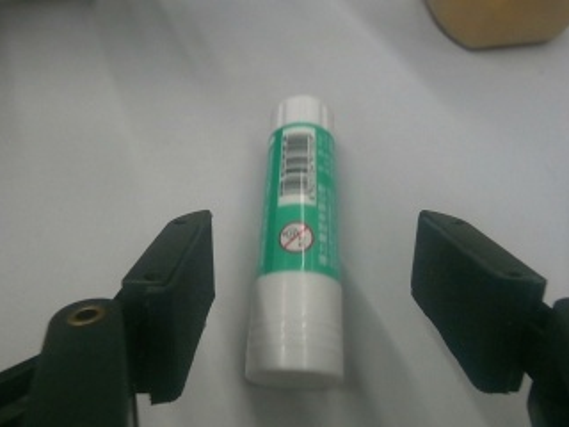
Q1. How far from the camera would you say the green-and-white glue stick at x=301, y=241 is? Tell me briefly.
A1. Roughly 4.3 in from the viewpoint.

Q2. what is distance between the green-and-white glue stick at x=301, y=241 and the spot at pixel x=477, y=248
Tell me briefly.
A2. 1.8 in

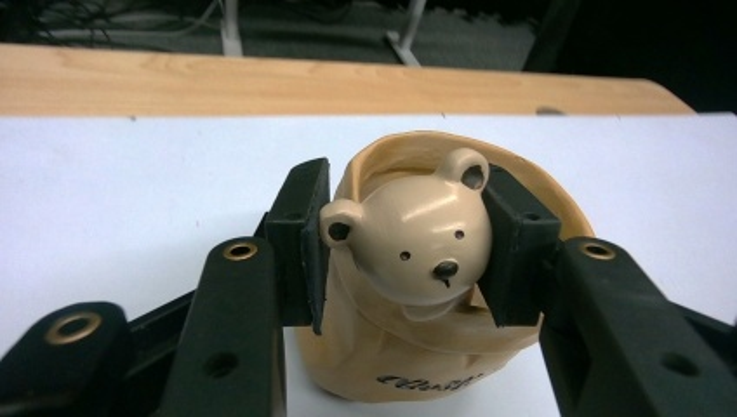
Q3. How far from the camera would you say the white table at x=131, y=191 is? Tell me briefly.
A3. Roughly 7.0 in from the viewpoint.

Q4. what is distance between the white table at x=131, y=191 and the tan cup at x=418, y=365
Tell me briefly.
A4. 6.1 in

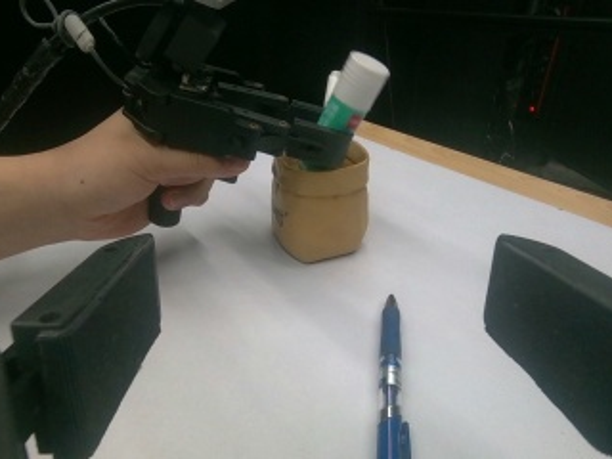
Q5. How far from the camera would you say the blue pen at x=389, y=381 is? Tell me briefly.
A5. Roughly 8.6 in from the viewpoint.

Q6. what is distance between the blue pen at x=389, y=381 and the spot at pixel x=565, y=77
Tell me briefly.
A6. 74.7 in

